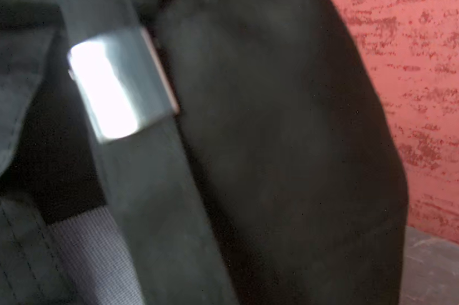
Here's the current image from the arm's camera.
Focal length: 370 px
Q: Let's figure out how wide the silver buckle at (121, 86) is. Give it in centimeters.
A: 1.7
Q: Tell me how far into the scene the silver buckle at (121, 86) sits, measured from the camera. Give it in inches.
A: 3.2
